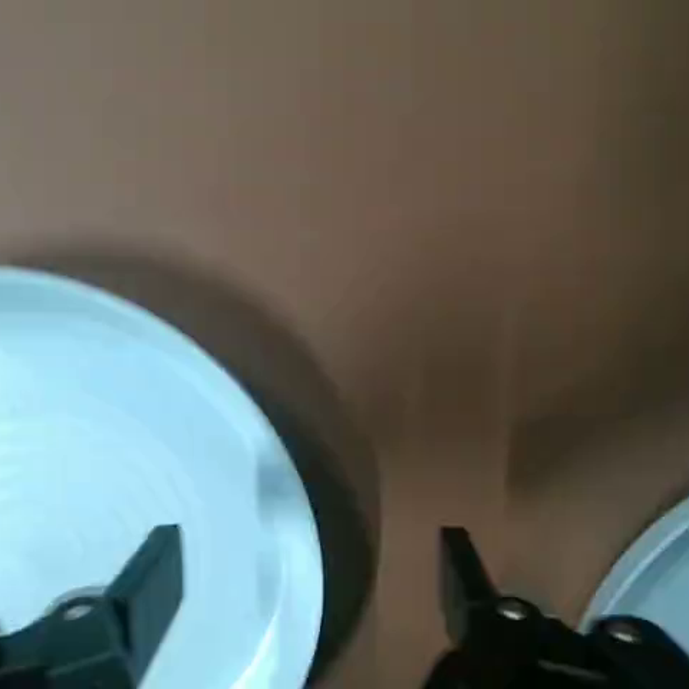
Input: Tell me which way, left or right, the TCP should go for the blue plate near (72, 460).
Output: left
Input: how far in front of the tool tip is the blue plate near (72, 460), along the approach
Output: roughly 1.7 cm
